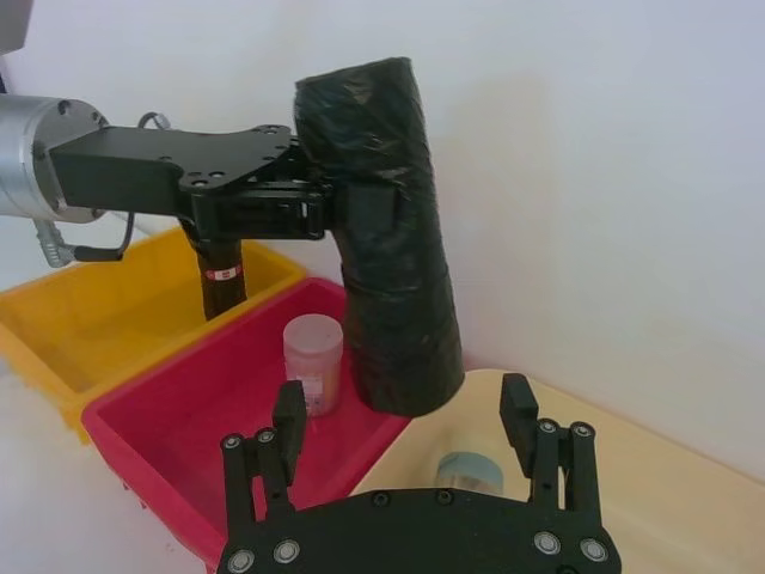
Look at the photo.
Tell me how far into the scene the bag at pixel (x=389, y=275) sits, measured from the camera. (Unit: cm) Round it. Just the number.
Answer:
19
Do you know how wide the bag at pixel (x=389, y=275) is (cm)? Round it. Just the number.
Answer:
4
